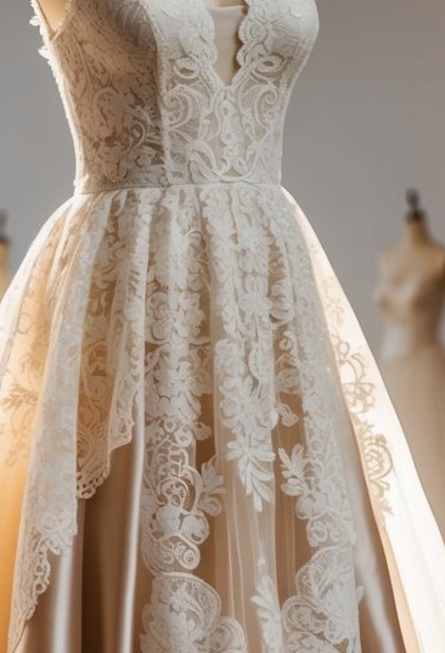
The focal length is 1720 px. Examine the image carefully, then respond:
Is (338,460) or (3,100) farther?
(3,100)

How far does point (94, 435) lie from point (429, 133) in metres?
6.14

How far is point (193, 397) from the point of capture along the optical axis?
222 cm

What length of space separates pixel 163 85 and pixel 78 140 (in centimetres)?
19

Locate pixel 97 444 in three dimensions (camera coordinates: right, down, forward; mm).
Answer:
(-161, 152, 2212)

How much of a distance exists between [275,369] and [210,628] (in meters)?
0.37

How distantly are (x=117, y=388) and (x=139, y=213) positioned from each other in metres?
0.26

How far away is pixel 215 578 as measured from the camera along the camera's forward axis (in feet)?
7.10

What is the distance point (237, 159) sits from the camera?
2.38 m

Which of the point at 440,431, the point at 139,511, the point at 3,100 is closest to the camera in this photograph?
the point at 139,511

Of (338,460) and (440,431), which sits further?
(440,431)

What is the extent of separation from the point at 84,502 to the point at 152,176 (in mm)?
463

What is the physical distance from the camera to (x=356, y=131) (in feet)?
27.6

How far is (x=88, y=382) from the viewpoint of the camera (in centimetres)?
227

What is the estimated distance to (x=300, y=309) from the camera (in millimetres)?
2330

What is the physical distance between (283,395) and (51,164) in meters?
7.20

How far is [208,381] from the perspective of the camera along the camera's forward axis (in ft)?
7.32

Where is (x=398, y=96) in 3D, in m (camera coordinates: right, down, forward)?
(0.83, -1.09, 8.28)

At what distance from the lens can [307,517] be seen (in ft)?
7.20

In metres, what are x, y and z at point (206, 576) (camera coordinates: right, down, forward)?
(-0.02, 0.32, 2.17)

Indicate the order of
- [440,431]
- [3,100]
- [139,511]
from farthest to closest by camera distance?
1. [3,100]
2. [440,431]
3. [139,511]

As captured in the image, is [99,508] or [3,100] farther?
[3,100]

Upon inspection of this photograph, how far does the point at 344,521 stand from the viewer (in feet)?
7.31
